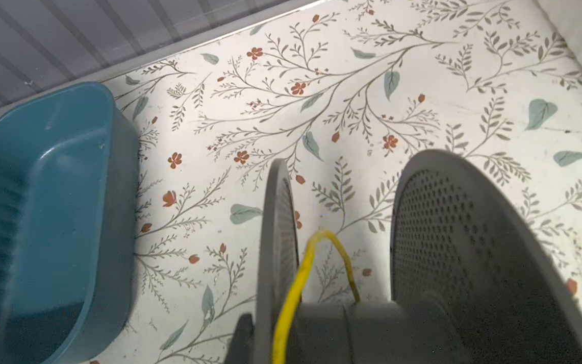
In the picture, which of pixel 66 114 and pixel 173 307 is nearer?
pixel 173 307

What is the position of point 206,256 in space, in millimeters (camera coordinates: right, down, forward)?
(-75, 59, 306)

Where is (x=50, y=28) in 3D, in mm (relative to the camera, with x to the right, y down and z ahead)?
(-307, -182, 396)

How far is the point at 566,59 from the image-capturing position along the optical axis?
0.302 m

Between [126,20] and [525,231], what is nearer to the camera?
[525,231]

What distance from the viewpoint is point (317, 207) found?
0.988ft

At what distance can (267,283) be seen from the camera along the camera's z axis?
87 millimetres

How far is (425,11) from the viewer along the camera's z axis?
35.3cm

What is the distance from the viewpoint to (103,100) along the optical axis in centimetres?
33.1

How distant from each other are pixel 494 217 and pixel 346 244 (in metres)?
0.187

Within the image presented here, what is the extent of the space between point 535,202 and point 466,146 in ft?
0.192

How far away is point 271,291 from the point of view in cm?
8.7

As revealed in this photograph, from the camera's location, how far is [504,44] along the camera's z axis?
1.050 ft

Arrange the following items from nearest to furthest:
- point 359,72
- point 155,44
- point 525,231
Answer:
point 525,231
point 359,72
point 155,44

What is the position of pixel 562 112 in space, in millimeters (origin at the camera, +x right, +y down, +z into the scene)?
(215, -54, 287)

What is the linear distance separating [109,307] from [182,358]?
0.068 m

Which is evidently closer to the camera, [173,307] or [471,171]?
[471,171]

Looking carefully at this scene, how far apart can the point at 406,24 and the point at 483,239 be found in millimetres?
305

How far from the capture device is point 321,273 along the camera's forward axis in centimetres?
28.1

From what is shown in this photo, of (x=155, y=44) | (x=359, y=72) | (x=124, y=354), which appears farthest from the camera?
(x=155, y=44)

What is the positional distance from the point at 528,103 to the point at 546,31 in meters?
0.076

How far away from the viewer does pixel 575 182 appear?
268 millimetres

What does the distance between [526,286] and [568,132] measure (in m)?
0.252
